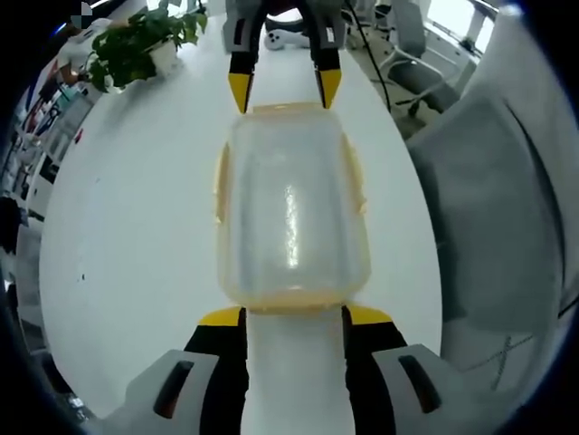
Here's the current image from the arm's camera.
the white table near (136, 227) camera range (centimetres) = 20.8
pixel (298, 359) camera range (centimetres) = 16.1
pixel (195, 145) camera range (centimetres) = 24.8
